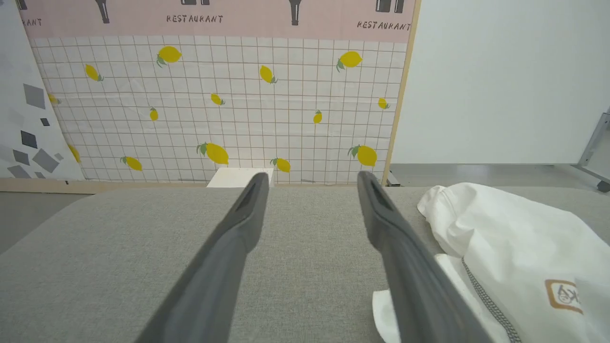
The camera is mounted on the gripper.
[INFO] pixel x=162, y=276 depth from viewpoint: 24.7 cm
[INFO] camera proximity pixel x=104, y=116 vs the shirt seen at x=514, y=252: the shirt seen at x=514, y=252
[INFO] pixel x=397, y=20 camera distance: 73.8 cm
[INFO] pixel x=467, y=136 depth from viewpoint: 113.3 cm
